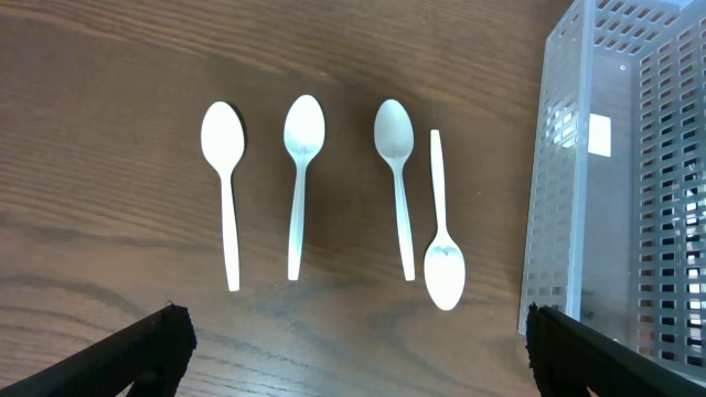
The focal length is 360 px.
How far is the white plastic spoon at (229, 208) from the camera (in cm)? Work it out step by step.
True size ≈ 17.1 cm
Edges: (218, 101), (239, 289)
Size in pixels = √((239 − 218)² + (289 − 101)²) = 189 px
Distance from the camera = focal length × true size / size in pixels = 360 × 17.1 / 189 = 32.6 cm
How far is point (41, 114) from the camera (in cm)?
32.2
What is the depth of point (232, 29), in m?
0.36
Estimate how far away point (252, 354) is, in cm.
29.0
